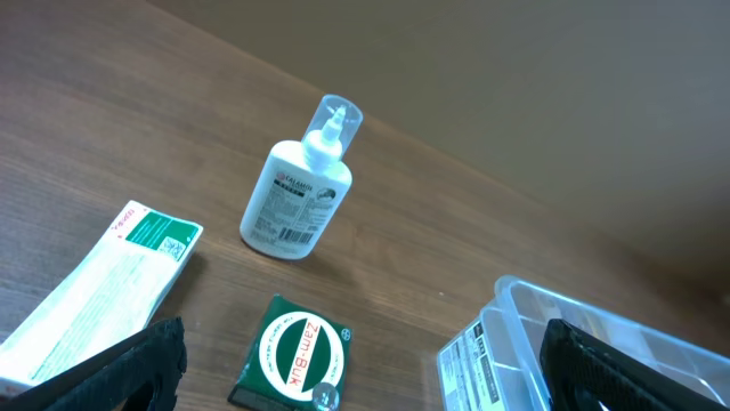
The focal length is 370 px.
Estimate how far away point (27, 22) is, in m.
0.369
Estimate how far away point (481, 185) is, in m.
0.637
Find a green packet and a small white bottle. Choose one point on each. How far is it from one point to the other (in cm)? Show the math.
Green packet: pixel (300, 347), depth ≈ 23.3 cm
Small white bottle: pixel (305, 180), depth ≈ 25.9 cm
Offset across the image ≈ 10.7 cm
Depth offset = 25.9 - 23.3 = 2.6 cm
Distance = √(offset across the image² + depth offset²) = √(10.7² + 2.6²) = 11.0 cm
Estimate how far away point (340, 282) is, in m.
0.325
